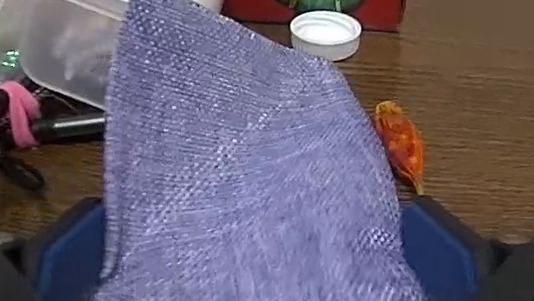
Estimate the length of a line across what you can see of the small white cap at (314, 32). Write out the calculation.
Real span ≈ 2.9 cm
Edge pixels: (290, 29), (359, 40)
Span in pixels = √((359 - 290)² + (40 - 29)²) = 70 px
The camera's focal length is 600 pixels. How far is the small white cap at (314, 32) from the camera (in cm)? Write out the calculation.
Depth = focal length × real span / span in pixels = 600 × 2.9 / 70 = 24.9 cm
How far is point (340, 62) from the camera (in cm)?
25.0
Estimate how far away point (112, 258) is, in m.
0.113
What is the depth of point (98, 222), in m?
0.114
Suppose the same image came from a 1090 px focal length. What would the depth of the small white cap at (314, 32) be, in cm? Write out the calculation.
Depth = focal length × real span / span in pixels = 1090 × 2.9 / 70 = 45.2 cm
